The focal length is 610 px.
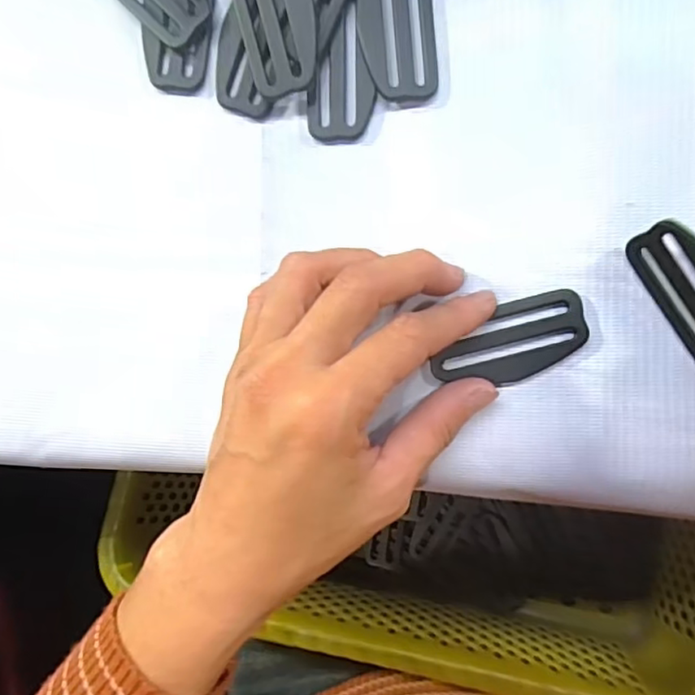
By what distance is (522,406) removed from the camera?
0.745 feet

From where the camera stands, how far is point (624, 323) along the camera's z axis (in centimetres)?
22.2

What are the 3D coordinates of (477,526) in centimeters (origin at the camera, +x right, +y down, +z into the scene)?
(8.4, 11.6, 39.1)

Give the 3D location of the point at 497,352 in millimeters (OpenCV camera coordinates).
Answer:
(56, 2, 228)

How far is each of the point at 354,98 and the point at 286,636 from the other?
27.3 cm

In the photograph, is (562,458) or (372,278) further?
(562,458)

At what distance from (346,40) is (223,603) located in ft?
0.68

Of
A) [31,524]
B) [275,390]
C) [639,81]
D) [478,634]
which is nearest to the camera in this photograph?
[275,390]

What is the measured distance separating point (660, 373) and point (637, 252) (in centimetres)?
4.5

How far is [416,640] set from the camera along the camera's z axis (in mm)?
335

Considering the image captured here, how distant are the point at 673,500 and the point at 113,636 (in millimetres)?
208

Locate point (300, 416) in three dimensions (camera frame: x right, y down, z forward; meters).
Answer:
(-0.014, 0.021, 0.185)

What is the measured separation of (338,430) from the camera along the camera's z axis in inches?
7.33

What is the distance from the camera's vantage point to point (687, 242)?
0.660 ft

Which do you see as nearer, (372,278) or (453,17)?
(372,278)

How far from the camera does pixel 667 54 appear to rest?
0.22m

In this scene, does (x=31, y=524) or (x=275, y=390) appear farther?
(x=31, y=524)

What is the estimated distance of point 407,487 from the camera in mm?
208

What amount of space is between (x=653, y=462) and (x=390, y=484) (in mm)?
99

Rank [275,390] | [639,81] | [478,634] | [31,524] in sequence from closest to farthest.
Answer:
[275,390]
[639,81]
[478,634]
[31,524]

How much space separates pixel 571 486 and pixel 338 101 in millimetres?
172

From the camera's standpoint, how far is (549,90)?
0.23 metres

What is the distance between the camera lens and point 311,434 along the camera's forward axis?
185 mm
